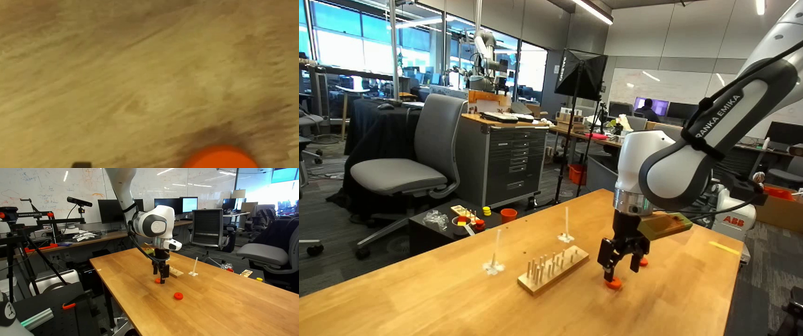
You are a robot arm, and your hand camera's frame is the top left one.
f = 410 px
Input: What distance is there between point (21, 96) and point (209, 81), in centimeters? Number only.
Output: 8.1
Input: the depth at point (103, 41), in centimeters? Number only.
Output: 17.4
Input: Give the 3D distance separating point (103, 41) and point (190, 55). I need it in centimeters. Number only.
Output: 3.7
Input: Is point (21, 96) more than 25 centimetres from where the picture was taken?
Output: No
